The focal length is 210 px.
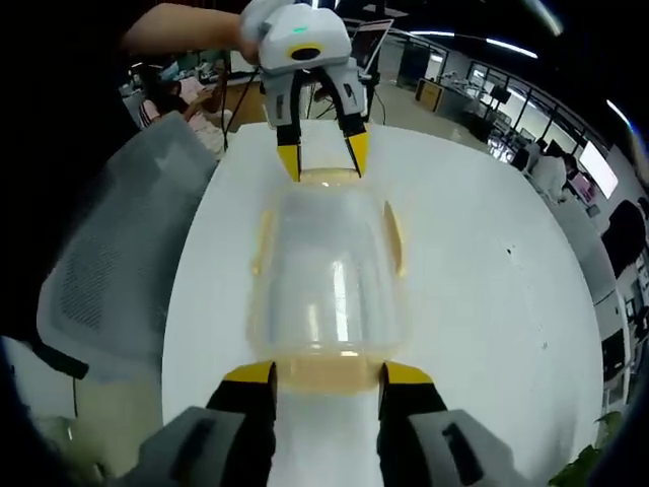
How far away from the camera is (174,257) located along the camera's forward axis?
11.01 inches

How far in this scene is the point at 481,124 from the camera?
8.881ft

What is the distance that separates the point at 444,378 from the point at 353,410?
0.380 ft

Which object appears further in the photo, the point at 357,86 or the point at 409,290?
the point at 409,290

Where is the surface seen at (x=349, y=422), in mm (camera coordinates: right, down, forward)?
(24, 167, 172)

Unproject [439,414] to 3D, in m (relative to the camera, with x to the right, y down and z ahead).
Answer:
(0.040, 0.055, 0.053)

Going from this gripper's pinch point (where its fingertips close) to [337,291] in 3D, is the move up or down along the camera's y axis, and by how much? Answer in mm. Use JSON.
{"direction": "up", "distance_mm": 24}

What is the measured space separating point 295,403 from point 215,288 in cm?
16.5

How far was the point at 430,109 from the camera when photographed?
10.153 feet

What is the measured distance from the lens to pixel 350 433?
16.5 centimetres

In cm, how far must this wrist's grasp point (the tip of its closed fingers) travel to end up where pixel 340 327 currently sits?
7.1

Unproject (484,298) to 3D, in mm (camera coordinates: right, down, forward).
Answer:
(245, 60, 260)

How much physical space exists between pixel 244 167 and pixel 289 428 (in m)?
0.44

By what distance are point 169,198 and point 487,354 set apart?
548mm

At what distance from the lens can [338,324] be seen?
0.20 metres

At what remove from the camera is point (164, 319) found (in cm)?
23.2

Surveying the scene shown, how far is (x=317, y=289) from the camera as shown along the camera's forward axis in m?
0.21

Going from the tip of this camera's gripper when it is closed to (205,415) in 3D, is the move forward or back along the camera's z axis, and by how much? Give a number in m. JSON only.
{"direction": "back", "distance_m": 0.078}

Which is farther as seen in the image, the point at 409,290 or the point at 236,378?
the point at 409,290

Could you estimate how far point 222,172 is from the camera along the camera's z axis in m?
0.37

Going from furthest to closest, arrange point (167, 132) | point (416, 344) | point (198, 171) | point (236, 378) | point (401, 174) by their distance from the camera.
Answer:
1. point (401, 174)
2. point (198, 171)
3. point (167, 132)
4. point (416, 344)
5. point (236, 378)

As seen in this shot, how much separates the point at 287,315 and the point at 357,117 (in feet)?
0.69

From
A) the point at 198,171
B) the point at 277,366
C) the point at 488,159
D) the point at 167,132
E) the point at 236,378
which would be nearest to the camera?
the point at 236,378

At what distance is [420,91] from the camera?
3.15m

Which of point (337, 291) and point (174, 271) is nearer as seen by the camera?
point (337, 291)

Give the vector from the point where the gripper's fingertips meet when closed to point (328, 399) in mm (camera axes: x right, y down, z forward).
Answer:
(-9, 87, 58)

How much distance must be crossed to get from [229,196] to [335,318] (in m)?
0.28
